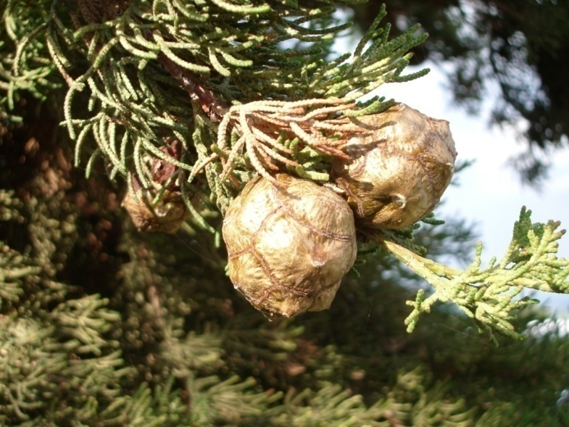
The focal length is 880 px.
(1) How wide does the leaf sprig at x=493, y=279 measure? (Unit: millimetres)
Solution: 20 mm
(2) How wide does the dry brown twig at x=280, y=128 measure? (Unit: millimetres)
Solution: 18 mm
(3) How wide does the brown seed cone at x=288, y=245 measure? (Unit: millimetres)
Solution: 30 mm
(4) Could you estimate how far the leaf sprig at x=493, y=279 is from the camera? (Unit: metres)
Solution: 0.192 m
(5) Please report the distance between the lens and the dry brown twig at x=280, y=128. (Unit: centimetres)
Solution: 20.1 cm
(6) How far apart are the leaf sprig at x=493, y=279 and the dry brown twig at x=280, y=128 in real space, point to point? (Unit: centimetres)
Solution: 5.8 cm
